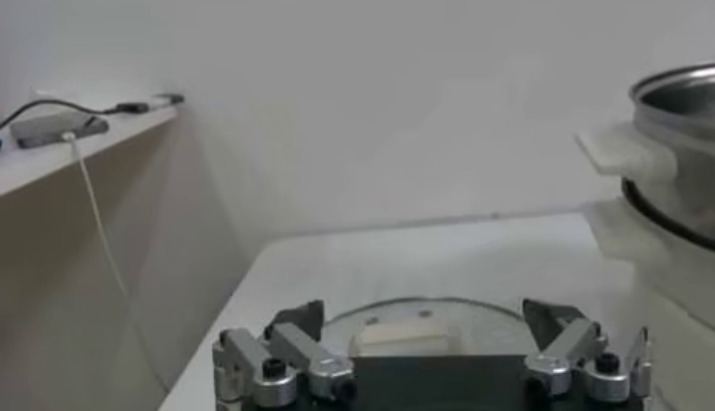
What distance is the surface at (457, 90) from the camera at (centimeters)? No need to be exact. Depth: 65 centimeters.
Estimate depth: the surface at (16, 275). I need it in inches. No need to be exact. The surface at (16, 275) sits about 33 inches away.
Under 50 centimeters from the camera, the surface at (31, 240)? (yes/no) No.
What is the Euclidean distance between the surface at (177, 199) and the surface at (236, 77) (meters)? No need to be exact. approx 0.21 meters
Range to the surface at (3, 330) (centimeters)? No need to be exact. 87 centimeters from the camera.
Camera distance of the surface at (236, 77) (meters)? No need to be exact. Approximately 0.68 meters.
